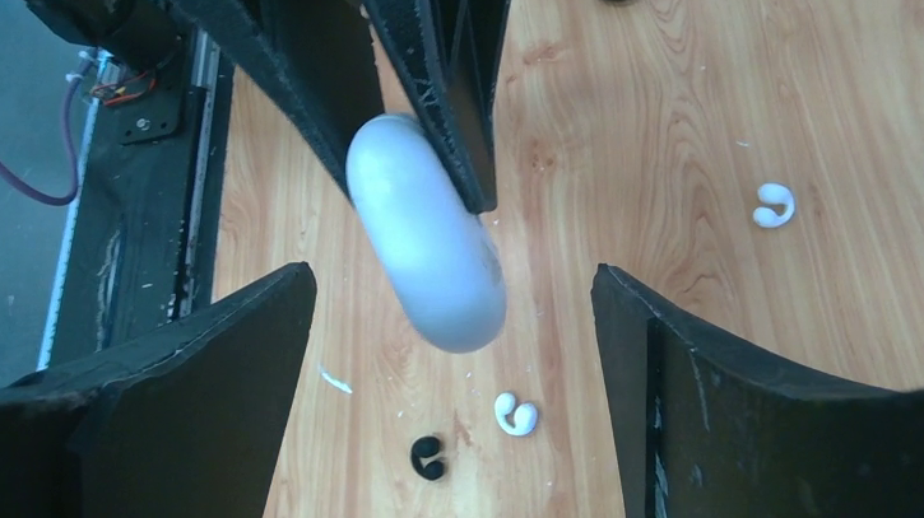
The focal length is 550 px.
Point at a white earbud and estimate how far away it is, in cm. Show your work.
Location: (776, 195)
Opposite edges: (774, 182), (774, 227)
Span in pixels = 227 - 182 = 45 px
Real span: about 2.8 cm
Depth = focal length * real span / span in pixels = 550 * 2.8 / 45 = 34.2 cm
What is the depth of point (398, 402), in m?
0.373
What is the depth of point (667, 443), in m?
0.090
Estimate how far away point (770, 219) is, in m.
0.339
